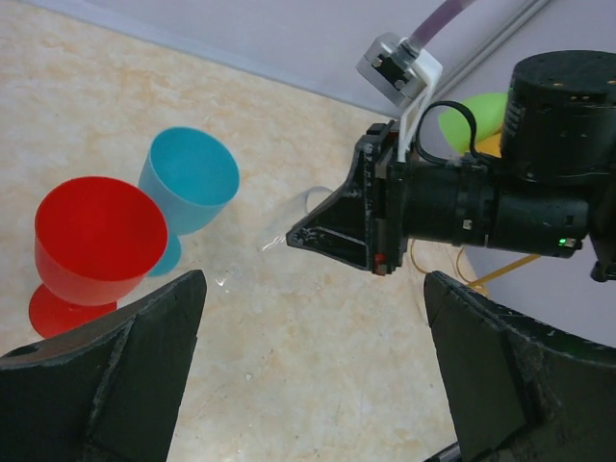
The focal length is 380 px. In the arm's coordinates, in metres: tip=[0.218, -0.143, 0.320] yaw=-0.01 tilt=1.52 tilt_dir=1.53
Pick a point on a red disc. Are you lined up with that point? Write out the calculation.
Red disc: at (54, 317)
Spot straight below the gripper: (141, 410)
Gap right in the image ~ -0.101 m
Gap up in the image ~ 0.069 m
Image right, in the arm's axes = (cos(yaw), sin(yaw)) = (cos(-0.01), sin(-0.01)) = (1.000, -0.010)
Image up, in the arm's axes = (-sin(yaw), cos(yaw)) = (0.010, 1.000)
Move = gap right * image right + gap up * image up = -0.101 * (1.000, -0.010) + 0.069 * (0.010, 1.000) = (-0.100, 0.070) m
New position = tip + move = (0.218, -0.143) + (-0.100, 0.070) = (0.118, -0.073) m
Distance to move = sqrt((-0.100)**2 + 0.070**2) = 0.122 m
Lined up (within 0.02 m)? 0.122 >= 0.02, so no
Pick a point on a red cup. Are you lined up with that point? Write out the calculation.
Red cup: at (99, 226)
Spot straight below the gripper: (141, 410)
Gap right in the image ~ -0.089 m
Gap up in the image ~ 0.108 m
Image right, in the arm's axes = (cos(yaw), sin(yaw)) = (cos(-0.01), sin(-0.01)) = (1.000, -0.010)
Image up, in the arm's axes = (-sin(yaw), cos(yaw)) = (0.010, 1.000)
Move = gap right * image right + gap up * image up = -0.089 * (1.000, -0.010) + 0.108 * (0.010, 1.000) = (-0.088, 0.109) m
New position = tip + move = (0.218, -0.143) + (-0.088, 0.109) = (0.130, -0.034) m
Distance to move = sqrt((-0.088)**2 + 0.109**2) = 0.140 m
Lined up (within 0.02 m)? 0.140 >= 0.02, so no
